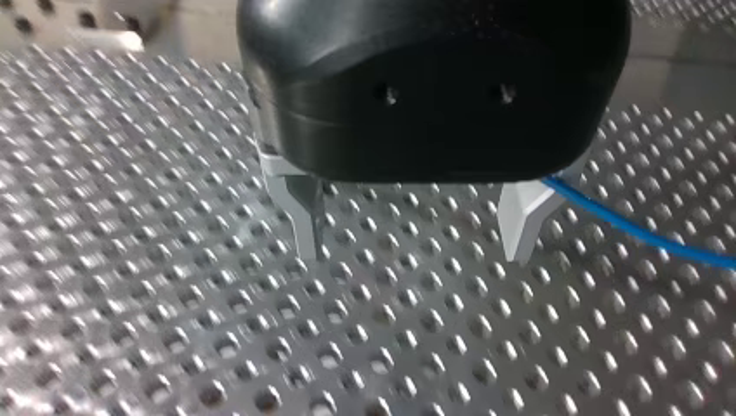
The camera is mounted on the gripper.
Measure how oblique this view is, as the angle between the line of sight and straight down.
44°.
